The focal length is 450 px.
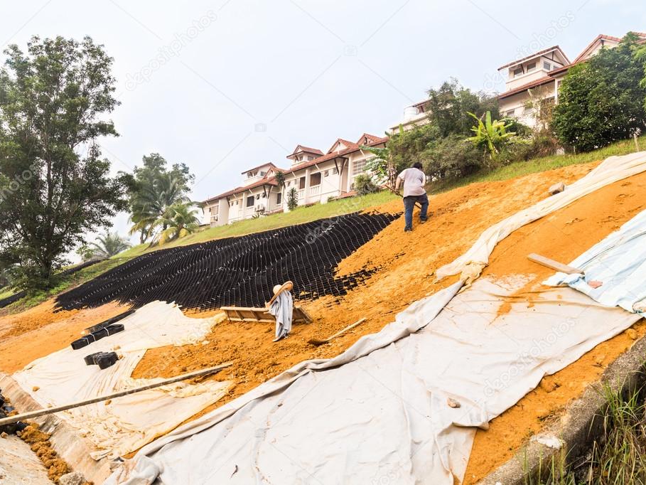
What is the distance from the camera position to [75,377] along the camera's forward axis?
6.27m

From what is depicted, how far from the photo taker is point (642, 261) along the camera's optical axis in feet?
14.2

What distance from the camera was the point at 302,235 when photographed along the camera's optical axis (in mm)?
11288

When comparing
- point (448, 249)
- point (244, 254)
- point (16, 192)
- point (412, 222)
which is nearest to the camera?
point (448, 249)

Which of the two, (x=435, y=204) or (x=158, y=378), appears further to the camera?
(x=435, y=204)

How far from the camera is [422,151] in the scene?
13.2 metres

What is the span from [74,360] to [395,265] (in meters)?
5.36

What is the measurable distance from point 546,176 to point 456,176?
3.76 meters

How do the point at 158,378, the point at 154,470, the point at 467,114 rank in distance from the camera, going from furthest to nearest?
1. the point at 467,114
2. the point at 158,378
3. the point at 154,470

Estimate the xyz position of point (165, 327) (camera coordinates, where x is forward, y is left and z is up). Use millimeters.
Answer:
(7663, 2730, -1469)

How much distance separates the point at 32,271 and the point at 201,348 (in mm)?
15642

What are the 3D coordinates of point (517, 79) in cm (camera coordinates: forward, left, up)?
(2281, -982, 824)

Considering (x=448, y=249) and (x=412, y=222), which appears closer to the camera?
(x=448, y=249)

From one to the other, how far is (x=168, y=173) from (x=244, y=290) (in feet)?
98.2

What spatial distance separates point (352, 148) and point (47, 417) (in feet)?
70.5

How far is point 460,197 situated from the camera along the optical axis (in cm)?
950

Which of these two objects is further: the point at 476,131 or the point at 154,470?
the point at 476,131

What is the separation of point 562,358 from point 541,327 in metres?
0.50

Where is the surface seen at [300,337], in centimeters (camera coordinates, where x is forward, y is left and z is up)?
(560, 29, -119)

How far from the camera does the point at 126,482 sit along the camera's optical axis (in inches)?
127

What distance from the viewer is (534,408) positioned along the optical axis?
10.5 feet

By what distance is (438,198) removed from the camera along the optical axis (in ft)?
33.4

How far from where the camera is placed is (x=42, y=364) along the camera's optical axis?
7.31 meters
